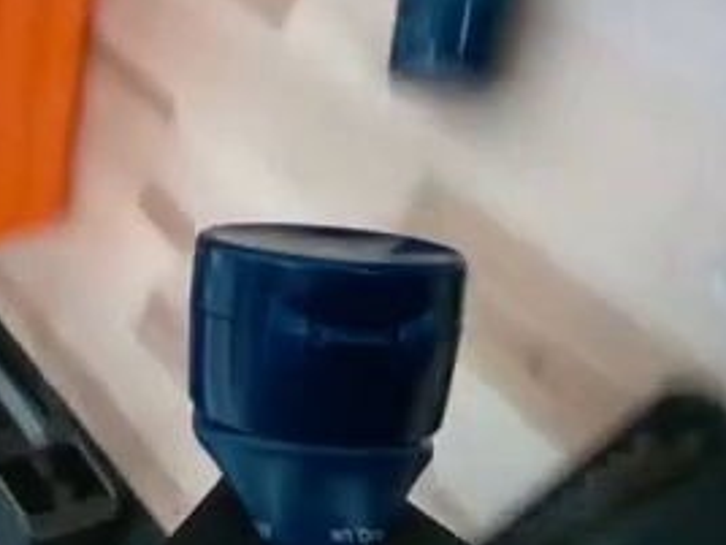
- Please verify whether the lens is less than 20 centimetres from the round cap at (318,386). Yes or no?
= Yes
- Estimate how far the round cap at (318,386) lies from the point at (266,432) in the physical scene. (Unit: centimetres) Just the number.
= 0.7
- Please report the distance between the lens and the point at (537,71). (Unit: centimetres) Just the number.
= 25.1
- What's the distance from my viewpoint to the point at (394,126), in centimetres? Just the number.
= 27.5
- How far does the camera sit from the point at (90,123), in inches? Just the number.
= 13.9
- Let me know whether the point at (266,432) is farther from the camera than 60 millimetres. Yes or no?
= Yes
